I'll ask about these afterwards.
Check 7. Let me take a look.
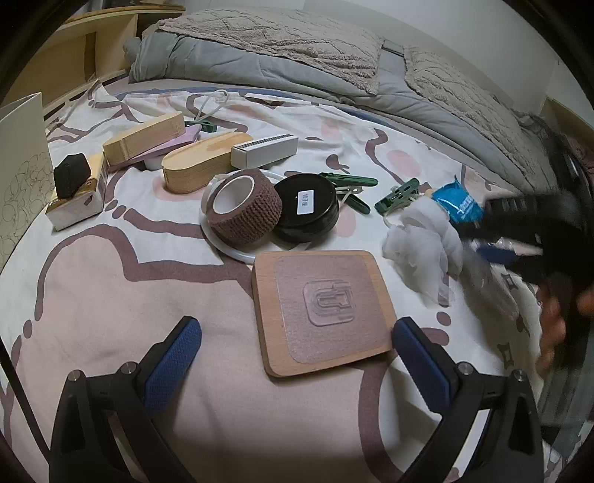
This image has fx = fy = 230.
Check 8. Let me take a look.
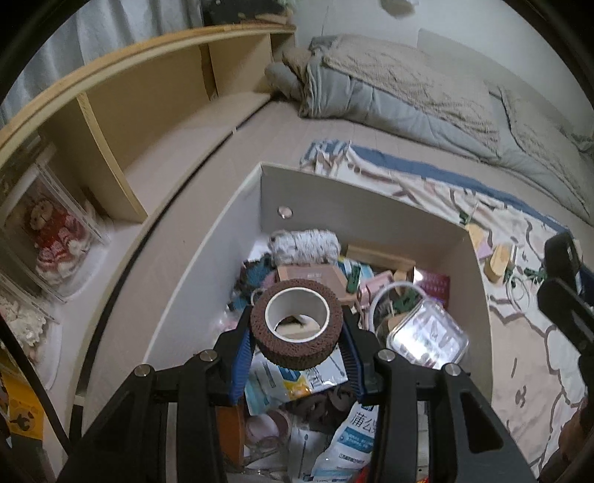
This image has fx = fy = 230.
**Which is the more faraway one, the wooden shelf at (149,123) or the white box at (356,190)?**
Looks like the wooden shelf.

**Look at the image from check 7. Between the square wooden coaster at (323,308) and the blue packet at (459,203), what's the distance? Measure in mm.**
Roughly 196 millimeters in a straight line.

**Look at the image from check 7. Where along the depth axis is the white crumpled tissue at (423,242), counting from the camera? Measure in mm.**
Depth: 131 millimeters.

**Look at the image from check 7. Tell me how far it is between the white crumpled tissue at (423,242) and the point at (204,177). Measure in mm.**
Estimated: 166 millimeters.

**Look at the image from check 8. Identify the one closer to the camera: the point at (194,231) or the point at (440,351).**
I'd say the point at (440,351).

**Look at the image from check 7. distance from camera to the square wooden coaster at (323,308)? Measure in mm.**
105 millimeters or so.

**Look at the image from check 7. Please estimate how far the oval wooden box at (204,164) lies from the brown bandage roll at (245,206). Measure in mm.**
Somewhere around 77 millimeters.

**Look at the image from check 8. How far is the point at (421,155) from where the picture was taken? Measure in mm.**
It's roughly 521 millimeters from the lens.

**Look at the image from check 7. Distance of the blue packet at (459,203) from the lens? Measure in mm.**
About 190 millimeters.

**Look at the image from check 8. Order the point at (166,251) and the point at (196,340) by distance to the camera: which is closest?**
It looks like the point at (196,340) is nearer.

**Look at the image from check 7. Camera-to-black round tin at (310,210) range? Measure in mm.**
About 134 millimeters from the camera.

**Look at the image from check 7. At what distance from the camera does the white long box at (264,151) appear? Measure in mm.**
The depth is 172 millimeters.

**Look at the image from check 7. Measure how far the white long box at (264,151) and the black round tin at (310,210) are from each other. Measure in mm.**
78 millimeters

